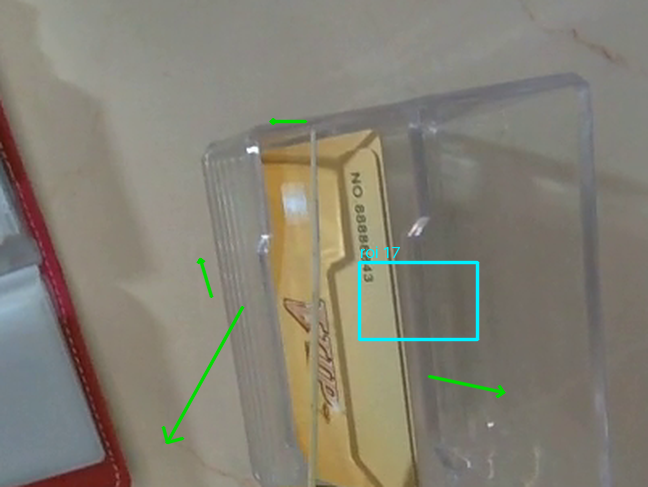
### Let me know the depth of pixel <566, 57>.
18.4 cm

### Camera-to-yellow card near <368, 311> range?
14.5 cm

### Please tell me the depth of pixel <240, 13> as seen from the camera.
18.1 cm

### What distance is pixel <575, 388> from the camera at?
19.3 cm

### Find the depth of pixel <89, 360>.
18.8 cm

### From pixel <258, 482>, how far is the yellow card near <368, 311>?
8.2 cm

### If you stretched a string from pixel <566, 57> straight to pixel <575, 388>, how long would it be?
9.7 cm

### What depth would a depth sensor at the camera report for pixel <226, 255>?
18.7 cm

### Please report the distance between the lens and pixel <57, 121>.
18.2 cm

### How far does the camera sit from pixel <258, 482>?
19.3 cm

